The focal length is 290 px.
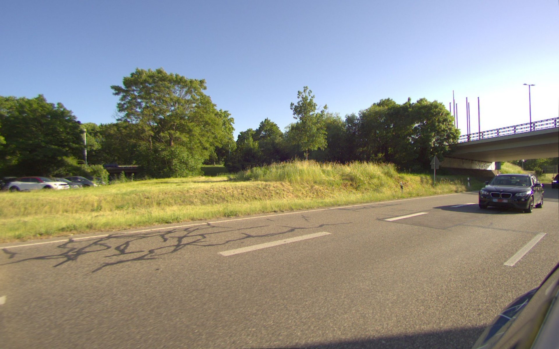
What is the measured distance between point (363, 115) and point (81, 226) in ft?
158

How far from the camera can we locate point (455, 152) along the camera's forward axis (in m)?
49.7

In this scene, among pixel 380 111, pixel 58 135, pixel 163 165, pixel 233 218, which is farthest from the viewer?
pixel 380 111

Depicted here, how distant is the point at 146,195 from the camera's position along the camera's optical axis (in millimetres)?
13058

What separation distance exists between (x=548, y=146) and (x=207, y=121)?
49.1 metres

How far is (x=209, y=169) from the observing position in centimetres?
6630

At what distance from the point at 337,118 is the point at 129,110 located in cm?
3306

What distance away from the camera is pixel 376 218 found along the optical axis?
30.6 ft

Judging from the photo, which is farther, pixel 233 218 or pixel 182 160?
pixel 182 160

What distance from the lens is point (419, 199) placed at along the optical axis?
16489 mm

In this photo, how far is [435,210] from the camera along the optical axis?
36.8 ft

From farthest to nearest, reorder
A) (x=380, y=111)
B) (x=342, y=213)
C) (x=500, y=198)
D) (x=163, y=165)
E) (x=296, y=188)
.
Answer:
(x=380, y=111) > (x=163, y=165) > (x=296, y=188) > (x=500, y=198) > (x=342, y=213)

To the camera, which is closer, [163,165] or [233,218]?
[233,218]

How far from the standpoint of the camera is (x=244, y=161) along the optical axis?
60.8m

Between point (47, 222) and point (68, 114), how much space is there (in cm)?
4267

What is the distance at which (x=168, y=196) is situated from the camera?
1343cm

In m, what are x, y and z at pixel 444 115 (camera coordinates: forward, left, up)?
(43.20, -25.23, 8.06)

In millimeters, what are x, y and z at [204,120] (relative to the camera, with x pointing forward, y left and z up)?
(46098, 11310, 7750)

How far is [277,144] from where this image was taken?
6535cm

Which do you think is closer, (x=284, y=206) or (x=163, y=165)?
(x=284, y=206)

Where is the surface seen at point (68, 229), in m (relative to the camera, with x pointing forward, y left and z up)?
(7.24, 5.18, -1.41)

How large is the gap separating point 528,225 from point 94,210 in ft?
47.0

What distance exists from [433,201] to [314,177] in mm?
7779
